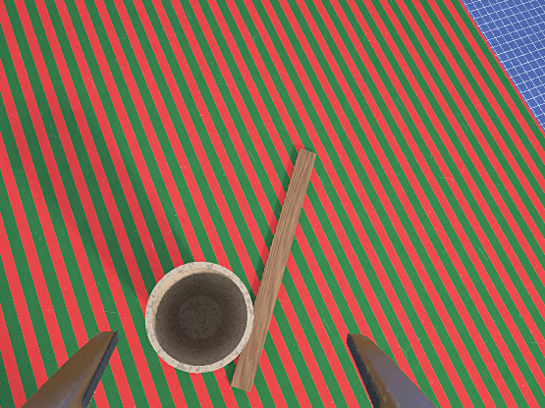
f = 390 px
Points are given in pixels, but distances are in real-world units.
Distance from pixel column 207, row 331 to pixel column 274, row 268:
8 centimetres
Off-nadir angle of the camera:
20 deg
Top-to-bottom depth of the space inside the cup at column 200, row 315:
8 centimetres
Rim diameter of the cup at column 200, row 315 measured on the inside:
6 centimetres
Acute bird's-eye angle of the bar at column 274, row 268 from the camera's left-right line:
74 deg
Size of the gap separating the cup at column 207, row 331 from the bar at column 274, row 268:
2 centimetres
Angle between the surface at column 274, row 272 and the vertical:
90 deg
